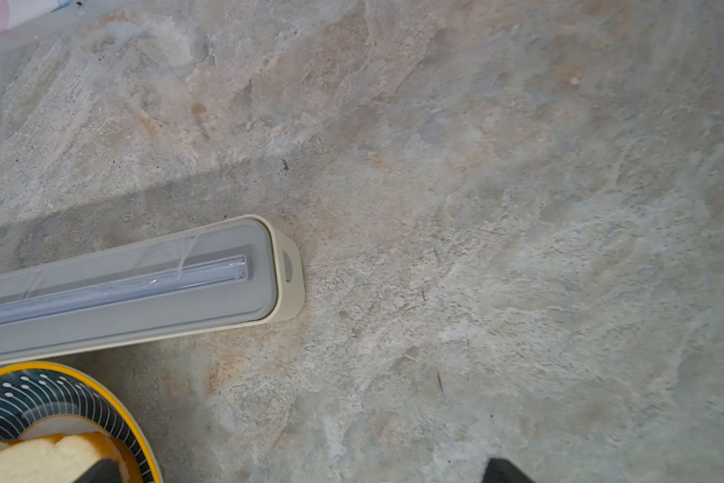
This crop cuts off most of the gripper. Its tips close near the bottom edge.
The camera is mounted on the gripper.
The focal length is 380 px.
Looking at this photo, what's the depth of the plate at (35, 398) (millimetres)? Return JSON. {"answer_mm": 274}
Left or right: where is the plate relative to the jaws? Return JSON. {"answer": "left"}
